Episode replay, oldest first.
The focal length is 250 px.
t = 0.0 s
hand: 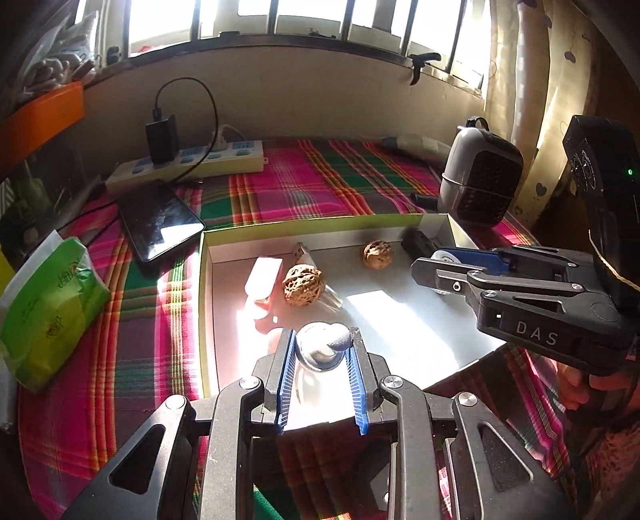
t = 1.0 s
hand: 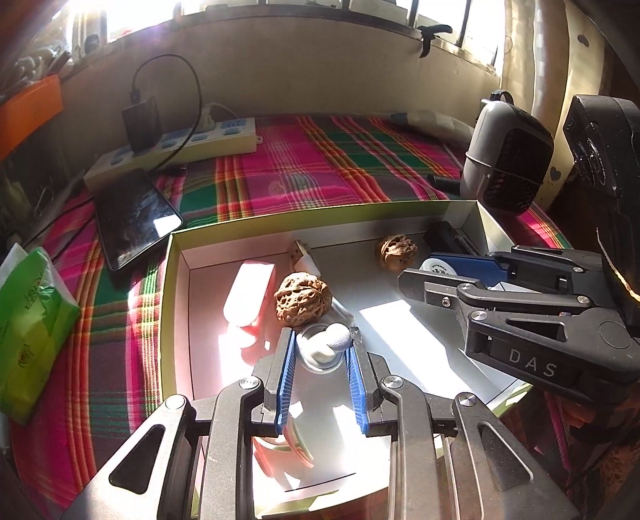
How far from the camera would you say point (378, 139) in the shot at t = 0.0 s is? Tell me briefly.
48.7 centimeters from the camera.
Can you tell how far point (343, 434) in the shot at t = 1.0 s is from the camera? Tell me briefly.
Depth: 10.4 centimeters.
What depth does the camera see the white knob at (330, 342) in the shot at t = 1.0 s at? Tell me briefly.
Its depth is about 10.2 centimeters.
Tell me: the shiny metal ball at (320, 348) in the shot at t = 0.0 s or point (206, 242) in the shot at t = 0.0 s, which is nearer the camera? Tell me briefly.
It's the shiny metal ball at (320, 348) in the shot at t = 0.0 s.
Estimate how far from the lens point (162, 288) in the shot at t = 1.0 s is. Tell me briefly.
Maybe 10.3 centimeters.
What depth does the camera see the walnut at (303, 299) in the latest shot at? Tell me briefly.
Approximately 11.6 centimeters.
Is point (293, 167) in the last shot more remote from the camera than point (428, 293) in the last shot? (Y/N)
Y
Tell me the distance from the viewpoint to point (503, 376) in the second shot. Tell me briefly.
12.3 centimeters from the camera.
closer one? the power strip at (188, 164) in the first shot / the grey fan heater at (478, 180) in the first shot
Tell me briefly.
The closer one is the grey fan heater.
